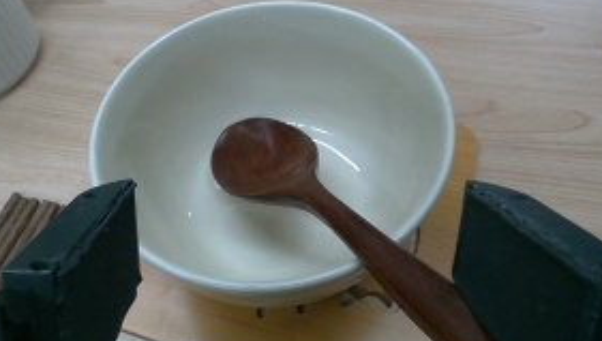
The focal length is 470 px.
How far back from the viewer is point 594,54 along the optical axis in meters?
0.260

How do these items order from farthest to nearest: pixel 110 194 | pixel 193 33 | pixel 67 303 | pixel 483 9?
1. pixel 483 9
2. pixel 193 33
3. pixel 110 194
4. pixel 67 303

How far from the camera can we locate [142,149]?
176mm

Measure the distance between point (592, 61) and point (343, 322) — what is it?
193 millimetres

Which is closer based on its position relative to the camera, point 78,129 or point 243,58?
point 243,58

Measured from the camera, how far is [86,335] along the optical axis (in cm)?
6.9

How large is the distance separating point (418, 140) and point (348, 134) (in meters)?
0.044

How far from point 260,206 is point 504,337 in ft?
0.456

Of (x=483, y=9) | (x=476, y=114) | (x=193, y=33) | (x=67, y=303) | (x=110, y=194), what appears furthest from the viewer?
(x=483, y=9)

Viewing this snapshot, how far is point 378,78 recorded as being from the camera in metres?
0.186

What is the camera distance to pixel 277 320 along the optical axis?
7.19 inches

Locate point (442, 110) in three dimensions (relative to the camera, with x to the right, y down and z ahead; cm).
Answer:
(4.5, -1.9, 15.5)

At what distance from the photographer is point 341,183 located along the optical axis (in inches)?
8.11

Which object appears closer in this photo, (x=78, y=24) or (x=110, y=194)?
(x=110, y=194)

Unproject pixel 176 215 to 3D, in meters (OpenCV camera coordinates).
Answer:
(-0.053, 0.019, 0.192)

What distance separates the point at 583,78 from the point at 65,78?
0.286 meters

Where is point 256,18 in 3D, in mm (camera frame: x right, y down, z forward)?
(-19, -62, 189)

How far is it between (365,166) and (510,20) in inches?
5.68

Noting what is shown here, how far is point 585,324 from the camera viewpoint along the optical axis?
67 millimetres

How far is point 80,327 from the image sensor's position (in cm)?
6.8

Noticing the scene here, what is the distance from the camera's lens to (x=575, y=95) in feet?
0.803

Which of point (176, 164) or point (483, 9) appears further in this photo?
point (483, 9)

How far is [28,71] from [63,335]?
0.864 feet
